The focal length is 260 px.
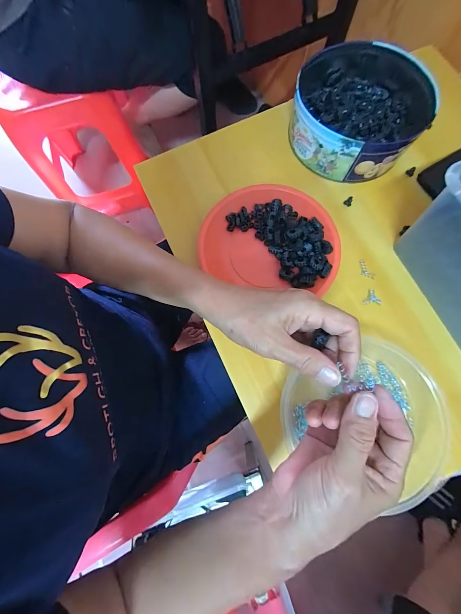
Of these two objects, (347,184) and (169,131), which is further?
(169,131)

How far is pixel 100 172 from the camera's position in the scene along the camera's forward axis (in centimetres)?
108.5

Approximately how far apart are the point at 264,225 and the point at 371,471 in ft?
1.02

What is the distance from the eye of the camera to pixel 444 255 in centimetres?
32.0

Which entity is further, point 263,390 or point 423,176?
point 423,176

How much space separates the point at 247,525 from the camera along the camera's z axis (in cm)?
22.9

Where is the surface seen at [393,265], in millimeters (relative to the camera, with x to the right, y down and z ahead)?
(240, -62, 380)

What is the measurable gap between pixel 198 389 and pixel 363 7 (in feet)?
2.72

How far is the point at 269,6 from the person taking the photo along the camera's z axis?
498 millimetres

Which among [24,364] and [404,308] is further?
[404,308]

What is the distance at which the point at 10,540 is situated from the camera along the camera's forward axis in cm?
14.4

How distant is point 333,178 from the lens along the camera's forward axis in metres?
0.40

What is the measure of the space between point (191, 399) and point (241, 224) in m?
0.29

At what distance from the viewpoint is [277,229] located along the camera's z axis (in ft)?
1.21

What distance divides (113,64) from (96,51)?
3.6 centimetres

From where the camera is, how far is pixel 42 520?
15.9 centimetres

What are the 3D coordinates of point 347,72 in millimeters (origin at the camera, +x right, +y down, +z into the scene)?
(187, -376, 397)

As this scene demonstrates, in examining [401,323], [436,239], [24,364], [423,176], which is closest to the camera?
[24,364]

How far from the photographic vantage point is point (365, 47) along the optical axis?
0.36 metres

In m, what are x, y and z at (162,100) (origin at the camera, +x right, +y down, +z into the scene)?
(-0.176, -0.536, 0.641)

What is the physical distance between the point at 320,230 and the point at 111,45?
60.5 cm

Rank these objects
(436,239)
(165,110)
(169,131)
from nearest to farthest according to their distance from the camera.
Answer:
1. (436,239)
2. (165,110)
3. (169,131)

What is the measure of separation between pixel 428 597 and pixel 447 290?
2.079ft
